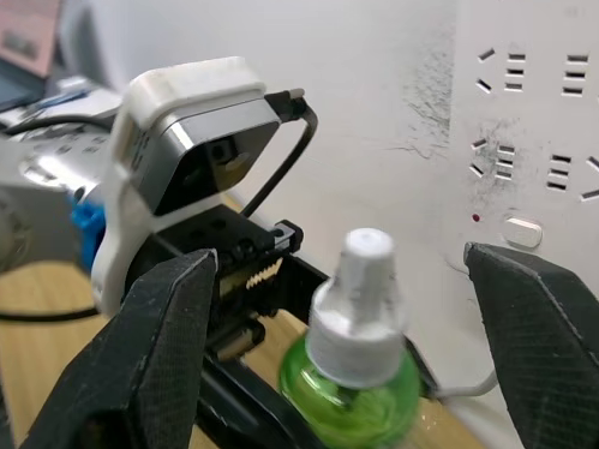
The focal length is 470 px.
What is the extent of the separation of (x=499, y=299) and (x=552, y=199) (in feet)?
0.438

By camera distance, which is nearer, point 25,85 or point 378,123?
point 378,123

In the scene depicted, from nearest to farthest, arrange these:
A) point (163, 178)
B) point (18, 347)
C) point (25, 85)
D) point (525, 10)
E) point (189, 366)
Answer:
point (189, 366)
point (163, 178)
point (525, 10)
point (18, 347)
point (25, 85)

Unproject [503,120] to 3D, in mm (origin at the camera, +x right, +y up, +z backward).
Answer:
(92, 47, -209)

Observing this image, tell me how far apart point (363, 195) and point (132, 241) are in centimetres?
24.5

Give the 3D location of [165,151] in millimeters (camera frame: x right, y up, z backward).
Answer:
(-37, 20, -130)

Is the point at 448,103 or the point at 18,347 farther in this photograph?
the point at 18,347

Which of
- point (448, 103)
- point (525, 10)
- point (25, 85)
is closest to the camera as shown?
point (525, 10)

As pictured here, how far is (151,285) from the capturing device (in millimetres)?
83

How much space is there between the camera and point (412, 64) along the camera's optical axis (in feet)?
0.966

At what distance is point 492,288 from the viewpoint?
0.099m

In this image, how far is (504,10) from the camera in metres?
0.192

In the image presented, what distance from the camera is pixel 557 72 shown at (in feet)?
0.606

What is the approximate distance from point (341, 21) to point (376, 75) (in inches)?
1.92

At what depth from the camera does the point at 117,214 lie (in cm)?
15.7

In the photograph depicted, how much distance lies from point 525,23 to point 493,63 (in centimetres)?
2.0

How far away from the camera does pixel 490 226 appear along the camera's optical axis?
233 mm

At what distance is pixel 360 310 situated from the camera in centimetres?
12.2

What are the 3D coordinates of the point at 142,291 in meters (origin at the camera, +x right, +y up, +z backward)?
(-0.027, -0.011, -0.081)

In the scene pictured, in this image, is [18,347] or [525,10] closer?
[525,10]

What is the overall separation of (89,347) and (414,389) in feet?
0.337

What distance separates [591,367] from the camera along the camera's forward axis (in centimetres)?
6.4

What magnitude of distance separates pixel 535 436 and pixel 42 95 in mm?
988
